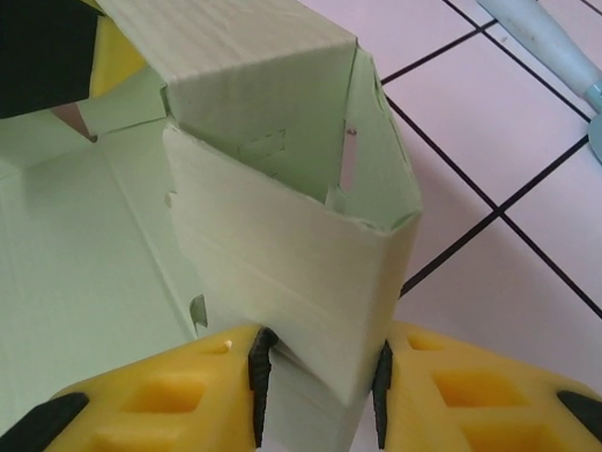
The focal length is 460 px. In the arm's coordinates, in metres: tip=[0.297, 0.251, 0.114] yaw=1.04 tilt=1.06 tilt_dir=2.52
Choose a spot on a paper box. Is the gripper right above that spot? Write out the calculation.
Paper box: at (270, 204)
Spot straight below the gripper: (320, 348)
Gap right in the image ≈ -0.013 m
Gap up in the image ≈ 0.013 m
Image right, in the arm's axes = (cos(yaw), sin(yaw)) = (cos(1.04), sin(1.04)) = (0.506, 0.862)
Image up, in the arm's axes = (-sin(yaw), cos(yaw)) = (-0.862, 0.506)
Move = gap right · image right + gap up · image up = -0.013 · (0.506, 0.862) + 0.013 · (-0.862, 0.506) = (-0.018, -0.005) m
Goal = tip + move = (0.297, 0.251) + (-0.018, -0.005) = (0.279, 0.246) m
Length of the move = √((-0.018)² + (-0.005)²) = 0.019 m
Lined up (within 0.02 m)? 0.019 < 0.02, so yes
